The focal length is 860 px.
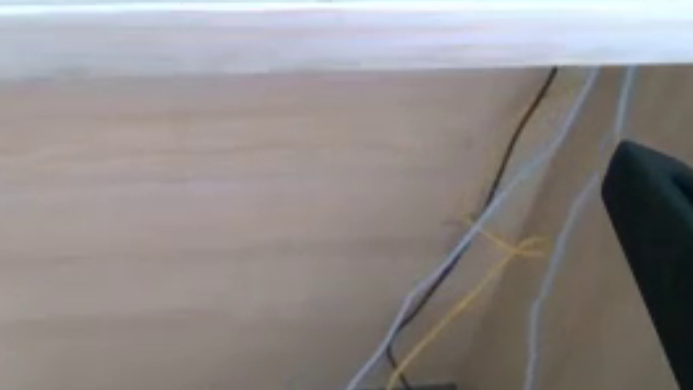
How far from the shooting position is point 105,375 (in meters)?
1.064

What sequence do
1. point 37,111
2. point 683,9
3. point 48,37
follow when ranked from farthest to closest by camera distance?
point 37,111, point 683,9, point 48,37

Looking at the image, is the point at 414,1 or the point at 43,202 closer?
the point at 414,1

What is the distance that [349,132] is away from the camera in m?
0.887

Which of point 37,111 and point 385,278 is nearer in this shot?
point 37,111

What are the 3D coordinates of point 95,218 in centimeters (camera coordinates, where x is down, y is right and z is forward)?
(2.5, -25.6, 88.1)

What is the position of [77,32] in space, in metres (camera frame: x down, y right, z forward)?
(-0.032, -0.054, 0.171)

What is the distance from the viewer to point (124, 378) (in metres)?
1.076

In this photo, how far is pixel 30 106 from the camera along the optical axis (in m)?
0.773

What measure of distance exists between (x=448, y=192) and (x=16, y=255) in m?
0.466

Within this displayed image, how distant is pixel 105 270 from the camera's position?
0.938 metres

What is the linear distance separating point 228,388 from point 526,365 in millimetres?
372

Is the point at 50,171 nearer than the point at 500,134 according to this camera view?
Yes

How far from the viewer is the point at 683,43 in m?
0.212

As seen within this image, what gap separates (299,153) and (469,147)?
18.0cm

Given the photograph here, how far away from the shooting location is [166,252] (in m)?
0.941

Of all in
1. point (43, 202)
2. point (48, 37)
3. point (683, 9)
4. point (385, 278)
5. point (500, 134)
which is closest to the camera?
point (48, 37)

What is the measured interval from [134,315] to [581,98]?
1.754ft

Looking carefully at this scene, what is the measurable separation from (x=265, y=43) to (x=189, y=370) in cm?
96.1

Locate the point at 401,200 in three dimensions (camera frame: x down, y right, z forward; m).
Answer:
(0.007, 0.057, 0.974)

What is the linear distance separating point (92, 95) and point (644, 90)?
49.9cm

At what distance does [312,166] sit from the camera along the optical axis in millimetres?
907

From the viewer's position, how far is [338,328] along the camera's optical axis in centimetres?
110.8
